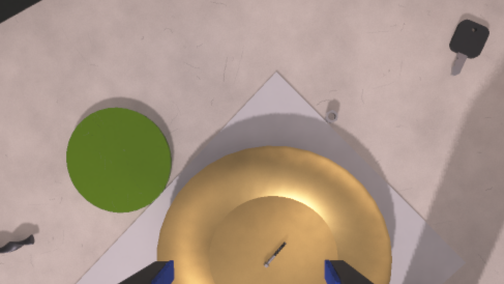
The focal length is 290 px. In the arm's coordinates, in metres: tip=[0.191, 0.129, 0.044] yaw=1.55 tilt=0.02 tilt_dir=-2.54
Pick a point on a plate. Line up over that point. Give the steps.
Plate: at (243, 236)
Going straight down, the gripper lands at: (257, 221)
Error right in the picture ~ -0.013 m
Error up in the picture ~ -0.014 m
Picture right, in the arm's axes = (cos(yaw), sin(yaw)) = (cos(1.55), sin(1.55)) = (0.021, 1.000)
Picture up, in the arm's axes = (-sin(yaw), cos(yaw)) = (-1.000, 0.021)
Move = error right * picture right + error up * picture up = -0.013 * (0.021, 1.000) + (-0.014) * (-1.000, 0.021) = (0.014, -0.013) m
Goal = tip + move = (0.191, 0.129) + (0.014, -0.013) = (0.205, 0.116) m
Distance to move = sqrt(0.014**2 + (-0.013)**2) = 0.019 m
Lined up before moving (within 0.02 m)? 0.019 < 0.02, so yes
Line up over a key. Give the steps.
Key: at (467, 43)
Going straight down, the gripper lands at: (257, 221)
Error right in the picture ~ 0.173 m
Error up in the picture ~ 0.147 m
Picture right, in the arm's axes = (cos(yaw), sin(yaw)) = (cos(1.55), sin(1.55)) = (0.021, 1.000)
Picture up, in the arm's axes = (-sin(yaw), cos(yaw)) = (-1.000, 0.021)
Move = error right * picture right + error up * picture up = 0.173 * (0.021, 1.000) + 0.147 * (-1.000, 0.021) = (-0.143, 0.176) m
Goal = tip + move = (0.191, 0.129) + (-0.143, 0.176) = (0.048, 0.305) m
Distance to move = sqrt((-0.143)**2 + 0.176**2) = 0.227 m
Lined up before moving (within 0.02 m)? 0.227 >= 0.02, so no
